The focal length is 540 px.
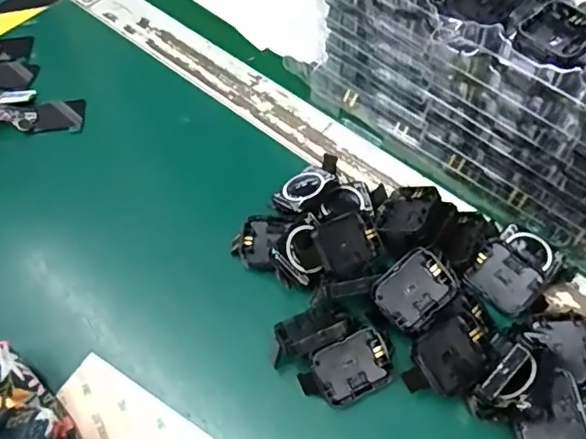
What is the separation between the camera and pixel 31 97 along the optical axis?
429 mm

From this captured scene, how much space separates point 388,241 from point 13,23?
1.268 ft

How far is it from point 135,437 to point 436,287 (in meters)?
0.181

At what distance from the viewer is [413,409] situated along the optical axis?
0.939ft

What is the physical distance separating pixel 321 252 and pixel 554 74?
156mm

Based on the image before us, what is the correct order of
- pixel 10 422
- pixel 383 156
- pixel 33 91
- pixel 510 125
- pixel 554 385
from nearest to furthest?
pixel 10 422 < pixel 554 385 < pixel 510 125 < pixel 383 156 < pixel 33 91

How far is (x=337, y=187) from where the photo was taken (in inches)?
14.04

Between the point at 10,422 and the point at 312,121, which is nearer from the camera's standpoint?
the point at 10,422

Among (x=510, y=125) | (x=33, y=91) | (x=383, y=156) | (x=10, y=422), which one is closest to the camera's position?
(x=10, y=422)

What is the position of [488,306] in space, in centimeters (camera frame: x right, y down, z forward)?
(11.0, 4.9, 30.4)

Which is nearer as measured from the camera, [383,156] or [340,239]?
[340,239]

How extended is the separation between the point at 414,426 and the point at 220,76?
0.291 meters

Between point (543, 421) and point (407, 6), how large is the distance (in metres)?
0.238

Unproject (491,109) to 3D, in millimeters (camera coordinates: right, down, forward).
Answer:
(115, -64, 312)

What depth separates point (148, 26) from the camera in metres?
0.467

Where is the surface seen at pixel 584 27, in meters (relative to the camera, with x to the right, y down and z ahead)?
(0.154, -0.101, 0.284)

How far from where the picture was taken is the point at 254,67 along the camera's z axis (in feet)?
1.447

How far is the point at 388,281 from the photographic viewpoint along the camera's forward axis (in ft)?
0.971

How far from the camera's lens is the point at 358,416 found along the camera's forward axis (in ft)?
0.953

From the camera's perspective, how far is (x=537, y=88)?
283 mm

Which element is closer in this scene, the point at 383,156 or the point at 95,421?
the point at 95,421

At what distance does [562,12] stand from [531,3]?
17 millimetres

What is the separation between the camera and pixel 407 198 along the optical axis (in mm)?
347
